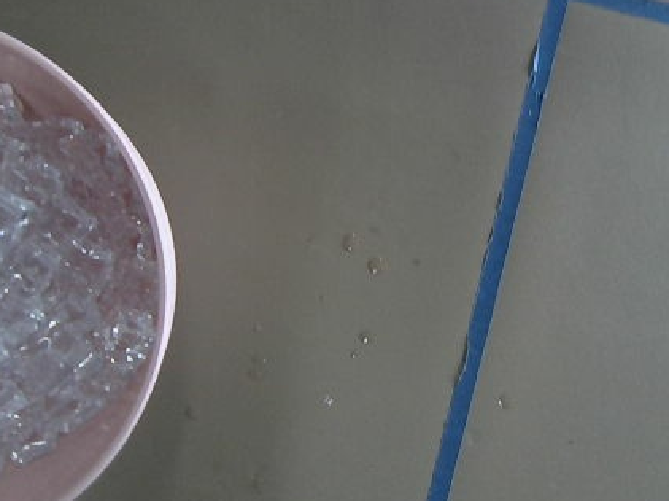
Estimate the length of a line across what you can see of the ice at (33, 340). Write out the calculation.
Actual size: about 14.7 cm
Edge pixels: (33, 121), (33, 462)
Size in the image = 462 - 121 = 341 px
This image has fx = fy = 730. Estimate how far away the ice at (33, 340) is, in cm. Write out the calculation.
Distance from the camera = focal length * actual size / size in the image = 730 * 14.7 / 341 = 31.5 cm
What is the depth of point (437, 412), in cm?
37.5
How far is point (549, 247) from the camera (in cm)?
37.4
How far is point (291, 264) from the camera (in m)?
0.367
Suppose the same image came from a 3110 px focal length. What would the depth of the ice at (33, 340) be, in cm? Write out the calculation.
Distance from the camera = focal length * actual size / size in the image = 3110 * 14.7 / 341 = 134.1 cm
